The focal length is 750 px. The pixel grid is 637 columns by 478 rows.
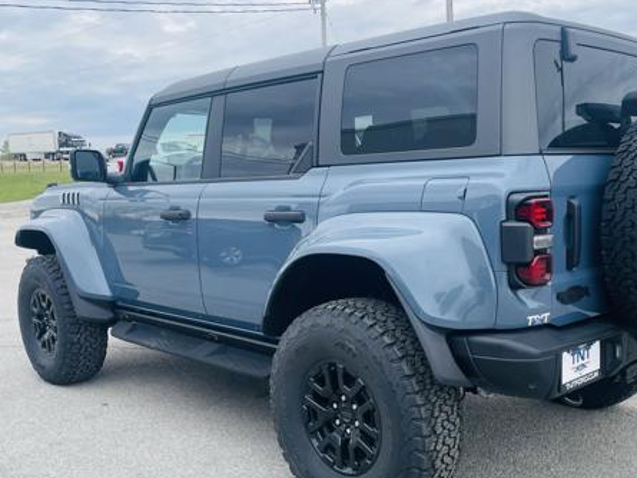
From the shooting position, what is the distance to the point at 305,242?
3229 mm

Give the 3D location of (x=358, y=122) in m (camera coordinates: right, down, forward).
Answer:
(0.18, -0.52, 3.37)

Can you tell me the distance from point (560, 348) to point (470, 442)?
4.32 feet

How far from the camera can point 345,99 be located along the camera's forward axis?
11.3 ft

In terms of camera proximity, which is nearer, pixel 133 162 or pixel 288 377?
pixel 288 377

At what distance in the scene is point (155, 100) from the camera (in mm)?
4764

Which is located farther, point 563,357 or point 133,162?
point 133,162

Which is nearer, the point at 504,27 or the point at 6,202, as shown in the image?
the point at 504,27

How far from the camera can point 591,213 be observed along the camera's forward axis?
287cm

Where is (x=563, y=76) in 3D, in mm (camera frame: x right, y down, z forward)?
(976, -648, 2984)

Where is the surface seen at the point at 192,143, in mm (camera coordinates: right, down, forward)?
(-714, -539, 4380)

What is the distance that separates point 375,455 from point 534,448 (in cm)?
118

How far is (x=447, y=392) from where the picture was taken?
2.84 metres

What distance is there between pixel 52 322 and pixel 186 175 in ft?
5.26

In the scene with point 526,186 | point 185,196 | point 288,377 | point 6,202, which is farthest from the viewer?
point 6,202

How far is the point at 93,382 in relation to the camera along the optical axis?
526 centimetres

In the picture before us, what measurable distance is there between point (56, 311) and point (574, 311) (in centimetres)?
343

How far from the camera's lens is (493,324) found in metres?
2.66

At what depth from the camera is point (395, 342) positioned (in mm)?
2815

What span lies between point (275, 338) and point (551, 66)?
5.81 ft

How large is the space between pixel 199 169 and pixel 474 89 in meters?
1.87

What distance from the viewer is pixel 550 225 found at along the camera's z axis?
2.69m

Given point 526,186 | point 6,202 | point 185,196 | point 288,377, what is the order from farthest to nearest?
point 6,202 → point 185,196 → point 288,377 → point 526,186
